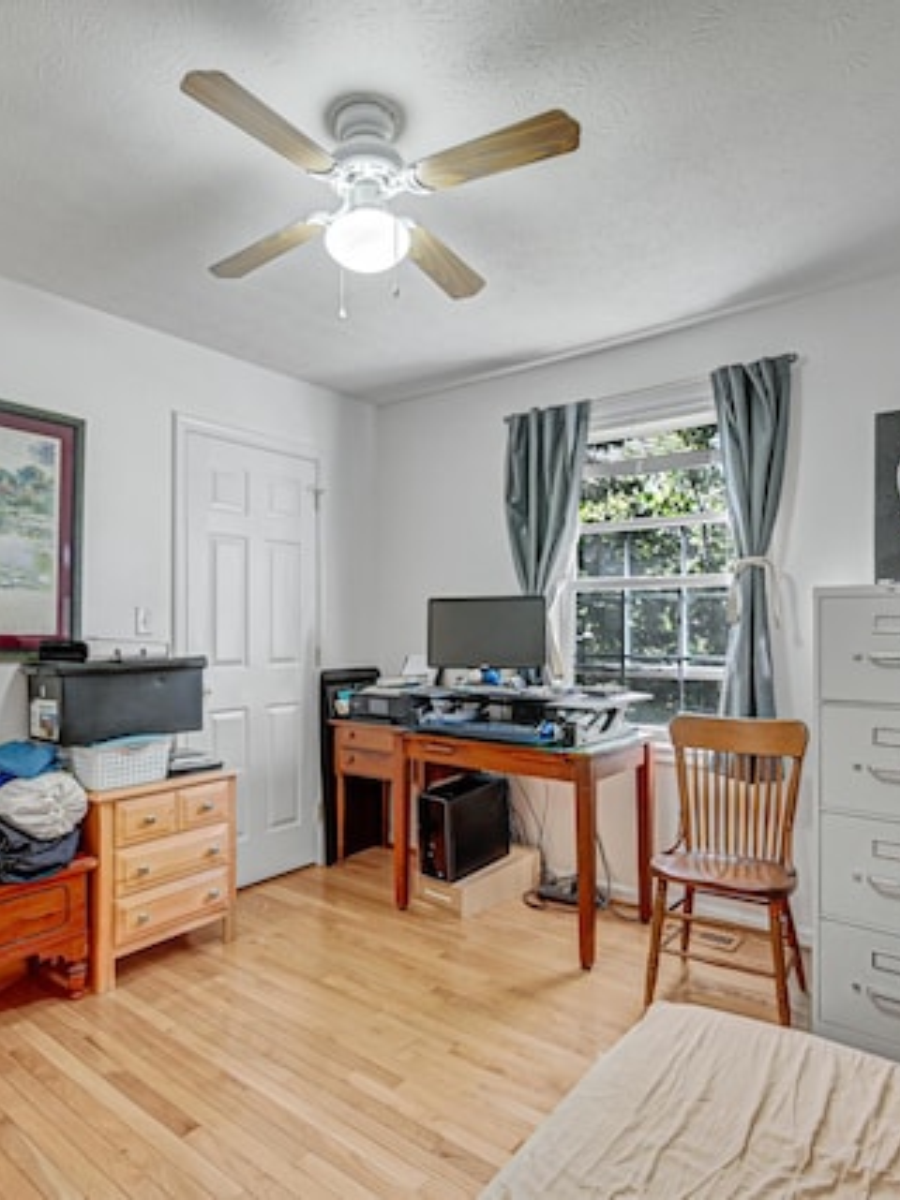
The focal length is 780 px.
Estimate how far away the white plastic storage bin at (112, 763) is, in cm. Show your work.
Endpoints: (67, 767), (172, 746)
Physical span ≈ 39.2 cm
Span in the image = √((172 - 67)² + (767 - 746)²) = 107 px
Distance = focal length · physical span / span in the image = 780 · 39.2 / 107 = 285.8 cm
